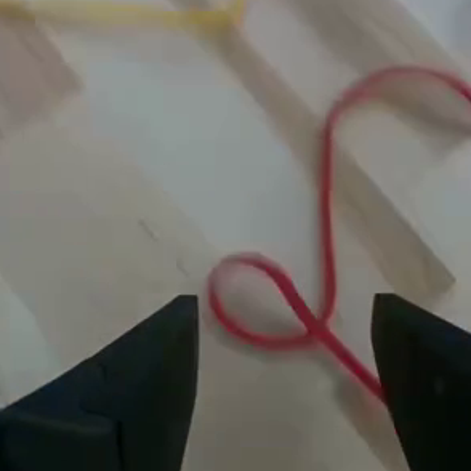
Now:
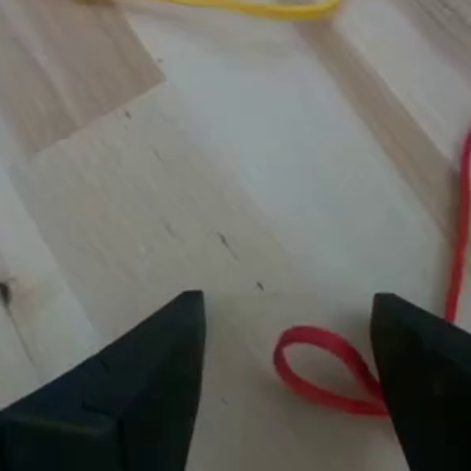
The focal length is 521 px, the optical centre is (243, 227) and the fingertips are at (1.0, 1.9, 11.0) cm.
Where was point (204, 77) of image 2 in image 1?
[118, 82]
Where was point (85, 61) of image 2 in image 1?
[7, 72]
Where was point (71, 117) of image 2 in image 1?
out of view
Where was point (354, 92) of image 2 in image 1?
[255, 87]
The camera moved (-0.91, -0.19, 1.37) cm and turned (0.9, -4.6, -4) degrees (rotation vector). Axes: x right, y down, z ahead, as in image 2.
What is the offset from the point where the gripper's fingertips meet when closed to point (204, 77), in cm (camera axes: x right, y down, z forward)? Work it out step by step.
Match in image 1: (118, 82)
Lens distortion: small
With the camera's turn undone = (118, 82) rotated by (-0.9, 4.6, 4) degrees = (172, 86)
Shift in x = 172 - 204 = -32 px
Pixels from centre = 172 - 243 = -71 px
Depth = (focal length * move right - pixels from centre * move ahead) / shift = (521 * (-0.91) - (-71) * 1.37) / (-32) = (-474.11 - (-97.27)) / (-32) = -376.84 / (-32) = 11.8 cm
Right of the camera = (x - centre x) * depth / focal length = (204 - 243) * 11.8 / 521 = -0.9 cm
Down from the camera = (y - centre y) * depth / focal length = (77 - 227) * 11.8 / 521 = -3.4 cm
From the fingertips = (right, down, depth) - fingertips = (-0.9, -3.4, 11.8) - (1.0, 1.9, 11.0) = (-1.9, -5.3, 0.8) cm
Between the fingers? no
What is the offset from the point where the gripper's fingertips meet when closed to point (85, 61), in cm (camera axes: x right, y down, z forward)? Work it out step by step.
Match in image 1: (7, 72)
Lens distortion: small, but the shift is too small to rely on once the turn is undone
Depth by eye ≈ 11.8 cm
Right of the camera = (x - centre x) * depth / focal length = (85 - 243) * 11.8 / 521 = -3.6 cm
Down from the camera = (y - centre y) * depth / focal length = (61 - 227) * 11.8 / 521 = -3.8 cm
From the fingertips = (right, down, depth) - fingertips = (-3.6, -3.8, 11.8) - (1.0, 1.9, 11.0) = (-4.6, -5.7, 0.8) cm
Between the fingers? no
